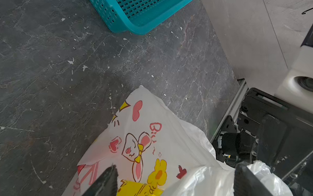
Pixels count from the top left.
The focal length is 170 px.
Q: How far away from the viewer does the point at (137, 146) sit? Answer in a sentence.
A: The point at (137, 146) is at a depth of 24.3 cm.
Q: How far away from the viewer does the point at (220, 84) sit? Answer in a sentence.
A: The point at (220, 84) is at a depth of 62.9 cm.
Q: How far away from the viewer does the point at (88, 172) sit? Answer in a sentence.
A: The point at (88, 172) is at a depth of 27.5 cm.
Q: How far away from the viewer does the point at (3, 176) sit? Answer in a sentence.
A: The point at (3, 176) is at a depth of 27.4 cm.
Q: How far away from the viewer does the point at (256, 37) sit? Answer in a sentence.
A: The point at (256, 37) is at a depth of 63.9 cm.
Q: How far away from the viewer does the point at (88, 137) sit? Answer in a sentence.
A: The point at (88, 137) is at a depth of 34.1 cm.
